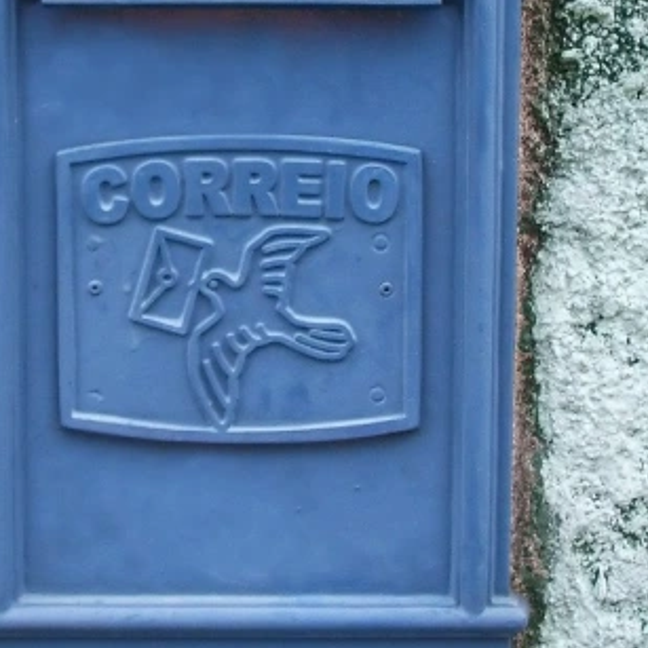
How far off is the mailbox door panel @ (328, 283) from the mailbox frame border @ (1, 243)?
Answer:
About 5.0 in.
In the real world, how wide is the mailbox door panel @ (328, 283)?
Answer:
Probably around 6.4 in.
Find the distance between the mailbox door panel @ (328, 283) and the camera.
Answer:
Its depth is about 25.8 in.
